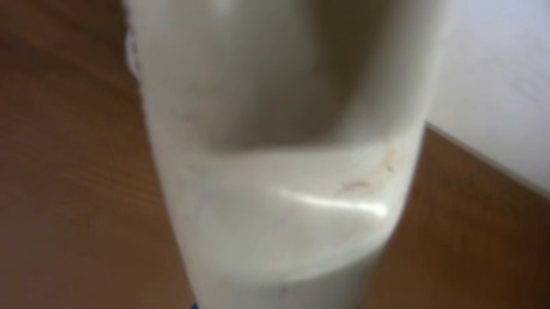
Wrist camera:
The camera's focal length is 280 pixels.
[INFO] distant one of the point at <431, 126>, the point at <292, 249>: the point at <431, 126>
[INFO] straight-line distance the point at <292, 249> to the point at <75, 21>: 33 cm
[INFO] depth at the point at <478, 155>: 42 cm
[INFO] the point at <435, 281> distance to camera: 35 cm
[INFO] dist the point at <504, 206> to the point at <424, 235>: 17 cm
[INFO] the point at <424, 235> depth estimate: 36 cm
